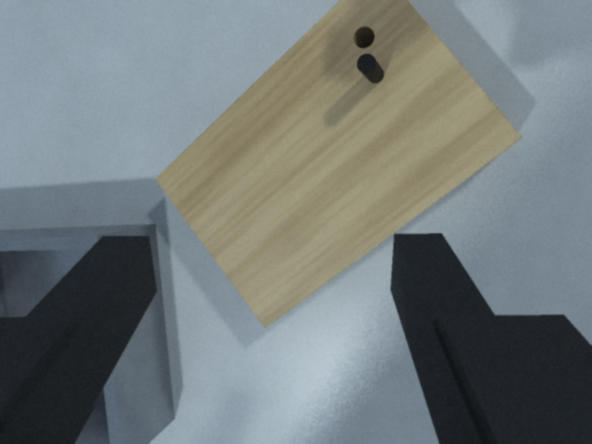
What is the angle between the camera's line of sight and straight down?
19°
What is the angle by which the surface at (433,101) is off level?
0°
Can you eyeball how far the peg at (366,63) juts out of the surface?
2.8 cm
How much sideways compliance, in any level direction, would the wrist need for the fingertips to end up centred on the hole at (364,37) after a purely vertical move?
8.8 cm
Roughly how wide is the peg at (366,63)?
0.8 cm
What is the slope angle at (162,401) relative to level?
90°
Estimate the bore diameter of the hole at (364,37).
1.0 cm
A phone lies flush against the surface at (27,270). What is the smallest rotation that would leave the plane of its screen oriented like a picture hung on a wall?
90°
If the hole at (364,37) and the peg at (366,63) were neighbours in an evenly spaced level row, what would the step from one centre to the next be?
1.9 cm
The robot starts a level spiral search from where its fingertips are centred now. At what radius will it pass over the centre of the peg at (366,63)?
7.1 cm
